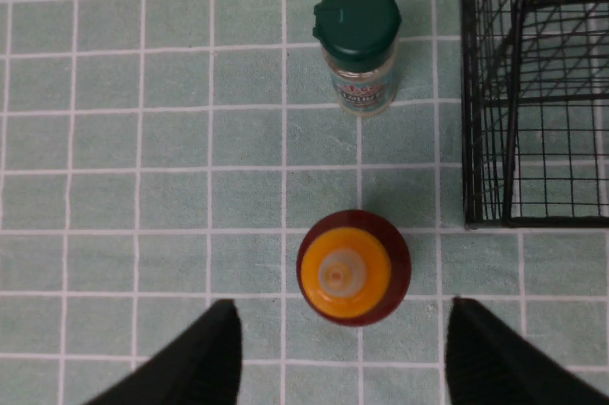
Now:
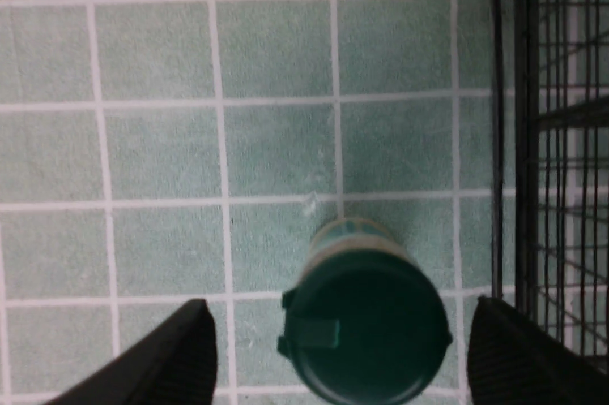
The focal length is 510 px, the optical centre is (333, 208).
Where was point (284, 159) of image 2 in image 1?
out of view
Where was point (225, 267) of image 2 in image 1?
[282, 16]
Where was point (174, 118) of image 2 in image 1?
out of view
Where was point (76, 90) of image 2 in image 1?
out of view
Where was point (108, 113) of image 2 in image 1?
out of view
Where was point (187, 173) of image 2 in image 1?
out of view
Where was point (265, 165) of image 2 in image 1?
out of view
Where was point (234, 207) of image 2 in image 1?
out of view
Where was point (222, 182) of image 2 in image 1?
out of view
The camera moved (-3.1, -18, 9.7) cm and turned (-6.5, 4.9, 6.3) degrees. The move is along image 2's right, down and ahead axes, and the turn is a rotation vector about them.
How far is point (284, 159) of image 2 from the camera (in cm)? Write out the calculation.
Match in image 1: out of view, so can't triangulate
Depth ≈ 21.3 cm
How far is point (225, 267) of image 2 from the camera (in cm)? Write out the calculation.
Match in image 1: (282, 16)
Lens distortion: small
Without the rotation = (282, 16) rotated by (6.5, -4.9, -6.3) degrees = (208, -47)
Shift in y = -47 - 267 = -314 px
Pixels from centre = -47 - 208 = -255 px
Depth = (focal length * move down - pixels from centre * move ahead) / shift = (510 * (-18) - (-255) * 9.7) / (-314) = (-9180 - (-2473.5)) / (-314) = -6706.5 / (-314) = 21.4 cm
